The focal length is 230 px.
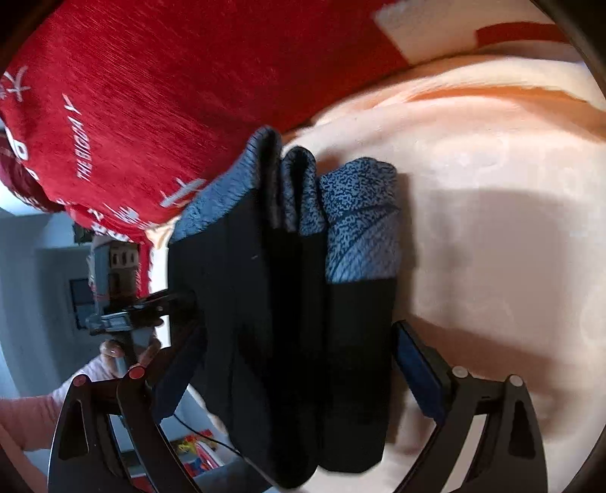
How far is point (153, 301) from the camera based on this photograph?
0.685 feet

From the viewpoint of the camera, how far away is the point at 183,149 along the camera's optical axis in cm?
17.8

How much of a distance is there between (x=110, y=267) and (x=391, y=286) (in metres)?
0.292

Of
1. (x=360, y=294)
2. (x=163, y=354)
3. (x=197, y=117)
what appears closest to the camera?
(x=163, y=354)

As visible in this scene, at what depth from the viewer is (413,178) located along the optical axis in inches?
4.46

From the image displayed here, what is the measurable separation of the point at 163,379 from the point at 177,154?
19.8cm

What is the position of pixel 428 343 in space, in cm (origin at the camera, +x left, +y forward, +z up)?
(-7.0, 10.7, -4.6)

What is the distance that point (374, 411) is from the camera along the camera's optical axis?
0.096 meters

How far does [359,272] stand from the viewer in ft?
0.325

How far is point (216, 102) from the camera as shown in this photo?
0.394ft

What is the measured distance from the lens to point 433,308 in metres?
0.106

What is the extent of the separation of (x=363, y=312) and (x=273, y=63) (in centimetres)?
12.7

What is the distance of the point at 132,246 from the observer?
0.908 feet

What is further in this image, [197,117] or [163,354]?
[197,117]

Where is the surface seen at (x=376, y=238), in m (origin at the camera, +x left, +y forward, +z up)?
(-0.034, 0.098, 0.008)

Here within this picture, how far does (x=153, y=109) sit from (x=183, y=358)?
17.1 centimetres

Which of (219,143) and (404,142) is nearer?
(404,142)
